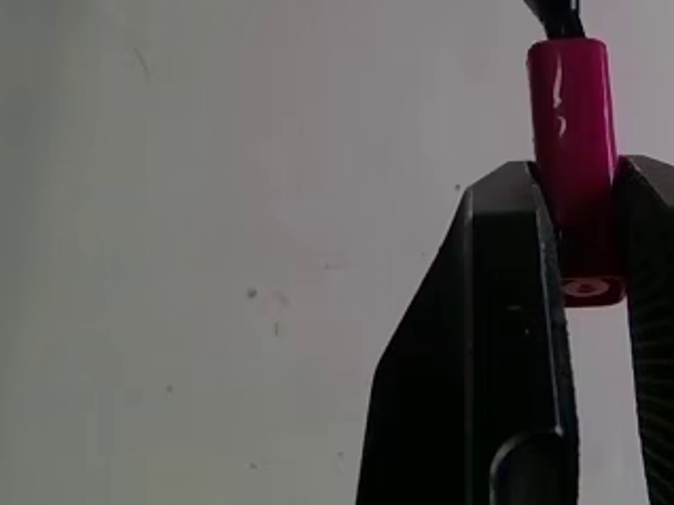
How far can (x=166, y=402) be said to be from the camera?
0.20 m

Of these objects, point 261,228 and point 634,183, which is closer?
point 634,183

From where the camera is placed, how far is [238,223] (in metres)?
0.22

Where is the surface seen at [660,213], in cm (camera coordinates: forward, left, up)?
(7.6, -3.1, 0.4)

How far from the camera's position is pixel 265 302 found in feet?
0.71

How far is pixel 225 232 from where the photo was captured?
0.728 feet

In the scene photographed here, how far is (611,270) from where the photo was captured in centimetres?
9.3

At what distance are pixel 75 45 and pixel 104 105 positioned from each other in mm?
21

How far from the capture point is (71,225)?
0.714 ft

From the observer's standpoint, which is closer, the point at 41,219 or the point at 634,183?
the point at 634,183

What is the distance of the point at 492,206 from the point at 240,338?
0.460 feet

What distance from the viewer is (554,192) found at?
96 mm

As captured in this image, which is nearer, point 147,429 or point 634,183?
point 634,183

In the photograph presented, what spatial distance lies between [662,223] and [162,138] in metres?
0.17

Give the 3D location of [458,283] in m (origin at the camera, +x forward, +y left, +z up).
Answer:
(0.072, -0.011, -0.003)

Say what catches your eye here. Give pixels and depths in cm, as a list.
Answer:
- red cap (571, 138): 9.6 cm

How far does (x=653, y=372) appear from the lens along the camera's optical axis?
2.96 inches
